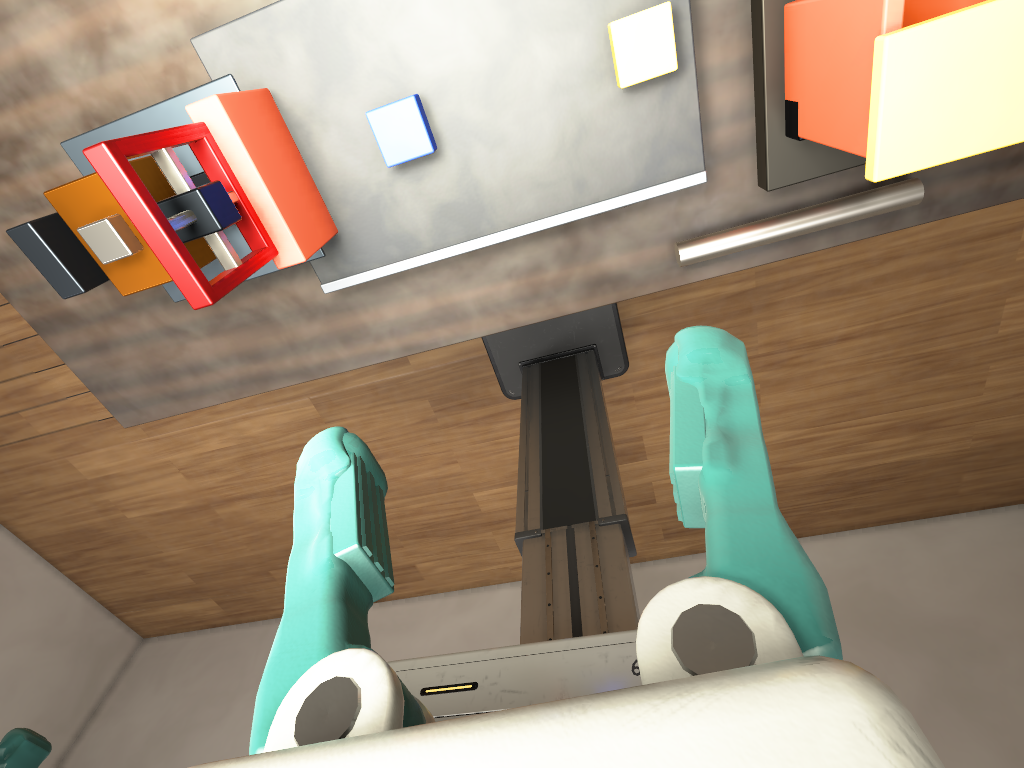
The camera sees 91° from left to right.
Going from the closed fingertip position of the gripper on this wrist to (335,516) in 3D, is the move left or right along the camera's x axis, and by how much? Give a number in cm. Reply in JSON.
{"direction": "left", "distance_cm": 3.6}

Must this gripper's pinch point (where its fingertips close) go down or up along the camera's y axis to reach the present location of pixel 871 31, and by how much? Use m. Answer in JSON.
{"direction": "up", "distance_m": 0.206}

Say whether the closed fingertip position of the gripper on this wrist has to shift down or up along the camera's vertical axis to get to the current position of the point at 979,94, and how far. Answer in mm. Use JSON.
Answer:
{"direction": "up", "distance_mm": 169}

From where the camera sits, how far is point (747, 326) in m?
1.687

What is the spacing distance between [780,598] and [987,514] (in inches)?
112.65

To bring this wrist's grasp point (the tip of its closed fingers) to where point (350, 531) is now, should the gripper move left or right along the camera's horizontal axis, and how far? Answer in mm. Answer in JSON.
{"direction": "left", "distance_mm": 31}

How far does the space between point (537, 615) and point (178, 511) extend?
219.5 cm

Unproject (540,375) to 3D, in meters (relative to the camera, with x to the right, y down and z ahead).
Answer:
(0.082, -0.024, 1.431)

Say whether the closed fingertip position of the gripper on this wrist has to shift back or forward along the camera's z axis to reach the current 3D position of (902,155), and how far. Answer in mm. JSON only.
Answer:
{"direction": "forward", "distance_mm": 175}

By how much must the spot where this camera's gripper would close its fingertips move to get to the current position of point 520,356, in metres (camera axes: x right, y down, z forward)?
(0.025, -0.090, 1.380)

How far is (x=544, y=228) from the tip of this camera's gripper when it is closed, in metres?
0.373

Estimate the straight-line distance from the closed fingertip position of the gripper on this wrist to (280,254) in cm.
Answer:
35.6

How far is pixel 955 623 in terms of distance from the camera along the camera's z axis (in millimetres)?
1804

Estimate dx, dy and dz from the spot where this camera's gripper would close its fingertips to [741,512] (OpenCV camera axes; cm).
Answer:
(3.3, 1.2, -5.0)

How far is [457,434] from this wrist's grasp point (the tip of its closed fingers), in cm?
189.8

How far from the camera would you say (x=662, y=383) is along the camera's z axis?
1.826 m

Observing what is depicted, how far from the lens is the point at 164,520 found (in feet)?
7.742

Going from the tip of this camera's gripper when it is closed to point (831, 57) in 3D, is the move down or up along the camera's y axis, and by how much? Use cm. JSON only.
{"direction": "up", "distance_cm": 22.0}

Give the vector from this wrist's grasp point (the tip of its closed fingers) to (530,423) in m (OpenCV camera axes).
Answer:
(0.046, 0.092, 1.137)

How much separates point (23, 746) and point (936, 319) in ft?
7.213
